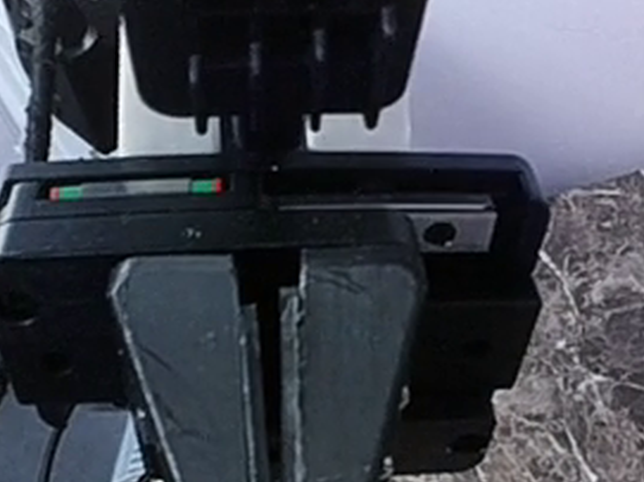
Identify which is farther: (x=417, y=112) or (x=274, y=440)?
(x=417, y=112)

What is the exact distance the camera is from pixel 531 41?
0.65 m

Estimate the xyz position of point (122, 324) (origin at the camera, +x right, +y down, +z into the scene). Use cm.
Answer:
(-2.9, 1.2, 11.5)

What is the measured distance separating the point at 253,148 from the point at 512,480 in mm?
345

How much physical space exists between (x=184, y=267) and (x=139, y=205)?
0.059 feet

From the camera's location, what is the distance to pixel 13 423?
2.157 ft

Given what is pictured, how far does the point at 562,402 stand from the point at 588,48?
1.079ft

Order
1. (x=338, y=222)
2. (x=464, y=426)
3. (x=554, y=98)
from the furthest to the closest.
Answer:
1. (x=554, y=98)
2. (x=464, y=426)
3. (x=338, y=222)

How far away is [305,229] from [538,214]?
45 mm

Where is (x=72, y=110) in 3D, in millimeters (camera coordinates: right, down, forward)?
(-79, -43, 250)

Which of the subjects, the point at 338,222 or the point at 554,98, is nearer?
the point at 338,222

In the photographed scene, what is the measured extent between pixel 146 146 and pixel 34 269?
0.03m

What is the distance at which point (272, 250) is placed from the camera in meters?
0.12

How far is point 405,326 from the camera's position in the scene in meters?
0.12

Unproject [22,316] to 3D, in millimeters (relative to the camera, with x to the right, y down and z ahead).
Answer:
(-51, 12, 131)

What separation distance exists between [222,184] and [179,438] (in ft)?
0.15

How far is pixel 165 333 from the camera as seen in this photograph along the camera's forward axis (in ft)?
0.37

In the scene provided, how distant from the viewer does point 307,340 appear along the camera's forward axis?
0.12 meters

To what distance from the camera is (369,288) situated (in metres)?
0.12

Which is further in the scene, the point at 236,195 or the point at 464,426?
the point at 464,426

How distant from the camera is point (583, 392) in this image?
0.47 metres

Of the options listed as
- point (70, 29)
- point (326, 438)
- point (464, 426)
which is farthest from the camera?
point (70, 29)

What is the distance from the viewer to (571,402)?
18.20 inches
